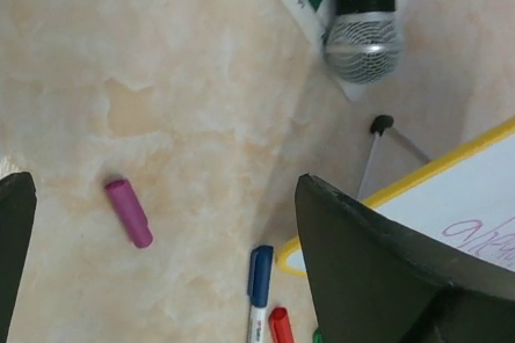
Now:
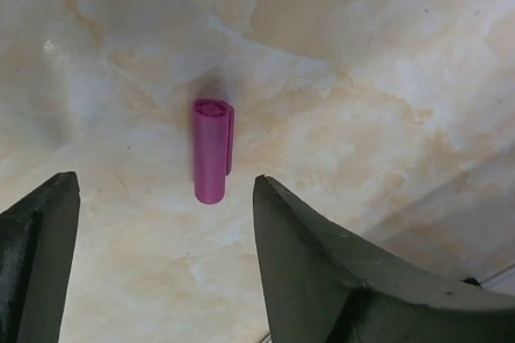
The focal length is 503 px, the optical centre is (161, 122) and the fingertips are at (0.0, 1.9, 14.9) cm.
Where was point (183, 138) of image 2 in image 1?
[110, 214]
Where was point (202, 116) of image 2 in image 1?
[113, 190]
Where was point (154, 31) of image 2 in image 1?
[64, 158]
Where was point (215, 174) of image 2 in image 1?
[141, 226]
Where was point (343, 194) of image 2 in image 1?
[221, 205]
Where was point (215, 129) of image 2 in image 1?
[124, 193]
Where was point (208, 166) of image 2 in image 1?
[133, 221]
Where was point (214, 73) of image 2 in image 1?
[105, 166]
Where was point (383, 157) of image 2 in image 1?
[227, 169]
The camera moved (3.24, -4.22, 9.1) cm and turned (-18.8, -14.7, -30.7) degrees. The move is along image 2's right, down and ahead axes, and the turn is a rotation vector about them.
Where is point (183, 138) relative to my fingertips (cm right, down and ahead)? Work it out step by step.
In image 1: (110, 214)
Lens distortion: small
Corrected for the turn = (110, 214) rotated by (18.8, 14.7, 30.7) degrees = (239, 50)
Disparity in y = 50 - 138 = -88 px
Pixels from centre = 50 - 122 = -72 px
Depth = (focal length * move down - pixels from centre * move ahead) / disparity = (503 * (-4.22) - (-72) * 9.1) / (-88) = (-2122.66 - (-655.2)) / (-88) = -1467.46 / (-88) = 16.7 cm
Right of the camera = (x - centre x) * depth / focal length = (183 - 161) * 16.7 / 503 = 0.7 cm
Down from the camera = (y - centre y) * depth / focal length = (138 - 122) * 16.7 / 503 = 0.5 cm
From the fingertips = (right, down, depth) - fingertips = (0.7, 0.5, 16.7) - (0.0, 1.9, 14.9) = (0.7, -1.4, 1.8) cm
Would the fingertips close on that exact spot? no
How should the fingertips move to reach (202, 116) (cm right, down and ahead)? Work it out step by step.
In image 1: (113, 190)
Lens distortion: small
Corrected for the turn = (113, 190) rotated by (18.8, 14.7, 30.7) degrees = (254, 30)
Disparity in y = 30 - 116 = -86 px
Pixels from centre = 30 - 122 = -92 px
Depth = (focal length * move down - pixels from centre * move ahead) / disparity = (503 * (-4.22) - (-92) * 9.1) / (-86) = (-2122.66 - (-837.2)) / (-86) = -1285.46 / (-86) = 14.9 cm
Right of the camera = (x - centre x) * depth / focal length = (202 - 161) * 14.9 / 503 = 1.2 cm
Down from the camera = (y - centre y) * depth / focal length = (116 - 122) * 14.9 / 503 = -0.2 cm
From the fingertips = (right, down, depth) - fingertips = (1.2, -0.2, 14.9) - (0.0, 1.9, 14.9) = (1.2, -2.1, 0.0) cm
Would the fingertips close on that exact spot? no
